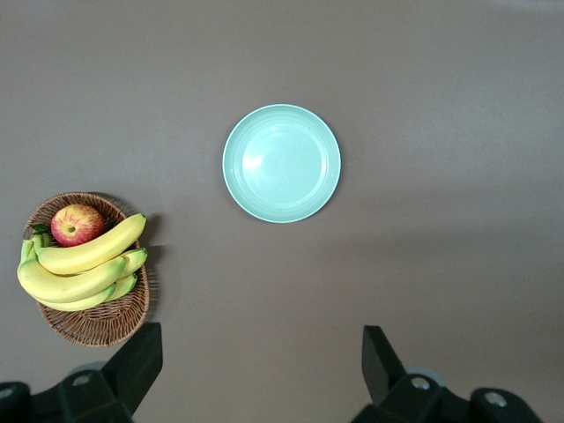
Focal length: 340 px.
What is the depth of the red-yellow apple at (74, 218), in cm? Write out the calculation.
True size ≈ 6.3 cm
Edge pixels: (70, 205), (82, 242)
Apparent size = √((82 - 70)² + (242 - 205)²) = 39 px
Distance = focal length · true size / apparent size = 340 · 6.3 / 39 = 54.9 cm
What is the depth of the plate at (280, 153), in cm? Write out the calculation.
True size ≈ 19.9 cm
Edge pixels: (282, 104), (282, 222)
Apparent size = 222 - 104 = 118 px
Distance = focal length · true size / apparent size = 340 · 19.9 / 118 = 57.3 cm
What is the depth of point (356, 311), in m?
0.627
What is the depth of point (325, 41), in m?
0.575
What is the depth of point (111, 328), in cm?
61.8
